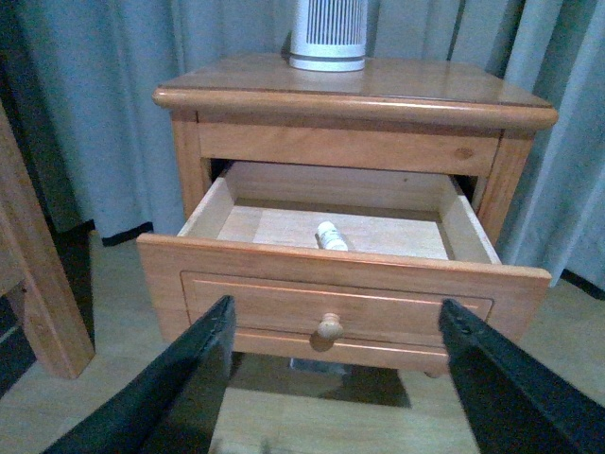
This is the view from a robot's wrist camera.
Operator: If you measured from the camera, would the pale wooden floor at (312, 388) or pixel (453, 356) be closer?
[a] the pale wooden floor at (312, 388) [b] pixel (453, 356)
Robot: [b] pixel (453, 356)
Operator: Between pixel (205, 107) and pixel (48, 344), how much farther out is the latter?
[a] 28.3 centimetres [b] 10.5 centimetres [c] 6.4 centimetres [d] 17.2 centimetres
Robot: [d] 17.2 centimetres
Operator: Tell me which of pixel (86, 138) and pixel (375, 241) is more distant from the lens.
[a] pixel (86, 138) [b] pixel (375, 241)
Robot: [a] pixel (86, 138)
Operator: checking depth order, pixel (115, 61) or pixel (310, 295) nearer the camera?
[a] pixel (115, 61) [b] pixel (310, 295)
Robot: [b] pixel (310, 295)
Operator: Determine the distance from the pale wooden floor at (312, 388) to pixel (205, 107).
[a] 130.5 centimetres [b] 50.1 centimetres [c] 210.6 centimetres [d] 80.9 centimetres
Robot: [b] 50.1 centimetres
